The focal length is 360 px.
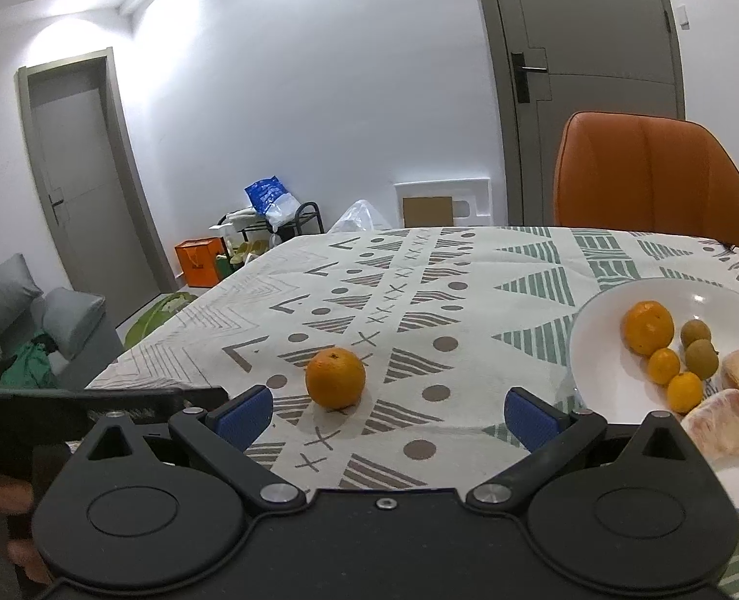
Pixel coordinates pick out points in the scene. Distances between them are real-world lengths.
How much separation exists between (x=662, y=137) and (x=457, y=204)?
114.2cm

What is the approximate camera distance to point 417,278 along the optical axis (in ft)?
1.230

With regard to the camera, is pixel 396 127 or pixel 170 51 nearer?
pixel 396 127

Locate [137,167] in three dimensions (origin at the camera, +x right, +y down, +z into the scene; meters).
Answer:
(-1.709, -0.965, 2.132)

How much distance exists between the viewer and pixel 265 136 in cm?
184.5

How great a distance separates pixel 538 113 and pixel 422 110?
52.3 cm

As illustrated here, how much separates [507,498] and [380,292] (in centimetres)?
31.8

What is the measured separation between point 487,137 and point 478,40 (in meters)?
0.459

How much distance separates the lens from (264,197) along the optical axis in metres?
1.835

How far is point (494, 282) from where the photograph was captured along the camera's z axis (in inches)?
13.19

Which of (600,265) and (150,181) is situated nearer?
(600,265)

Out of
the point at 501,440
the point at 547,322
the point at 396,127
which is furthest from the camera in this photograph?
the point at 396,127

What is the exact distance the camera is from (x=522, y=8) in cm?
105.4

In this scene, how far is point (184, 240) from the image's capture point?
2.494 metres

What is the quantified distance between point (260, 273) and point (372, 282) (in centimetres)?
18.4

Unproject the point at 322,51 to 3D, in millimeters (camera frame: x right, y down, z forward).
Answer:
(-250, -1228, 1484)

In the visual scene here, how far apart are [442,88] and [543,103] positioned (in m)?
0.449

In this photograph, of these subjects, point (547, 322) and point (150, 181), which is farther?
point (150, 181)

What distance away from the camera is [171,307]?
2.297 meters

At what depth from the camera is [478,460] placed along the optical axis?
17.8 centimetres

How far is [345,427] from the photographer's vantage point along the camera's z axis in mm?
222

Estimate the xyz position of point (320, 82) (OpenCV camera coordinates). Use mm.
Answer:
(-259, -1088, 1578)

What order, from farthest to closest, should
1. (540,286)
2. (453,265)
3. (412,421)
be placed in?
(453,265), (540,286), (412,421)
